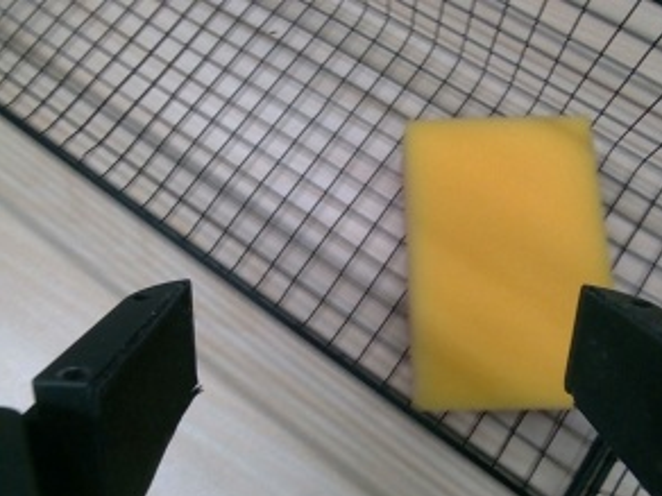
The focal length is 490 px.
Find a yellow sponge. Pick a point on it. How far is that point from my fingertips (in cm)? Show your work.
Where the fingertips would meet: at (371, 300), depth ~ 11.2 cm
Yellow sponge: at (504, 261), depth ~ 17.4 cm
Forward = object depth - fingertip depth = 17.4 - 11.2 = 6.2 cm
Right of the fingertips ~ 5.2 cm
Down from the fingertips ~ -1.0 cm
Total distance = sqrt(forward**2 + right**2 + down**2) = sqrt(6.2**2 + 5.2**2 + (-1.0)**2) = 8.2 cm
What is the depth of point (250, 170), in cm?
22.4
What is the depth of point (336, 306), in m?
0.21
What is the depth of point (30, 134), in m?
0.24
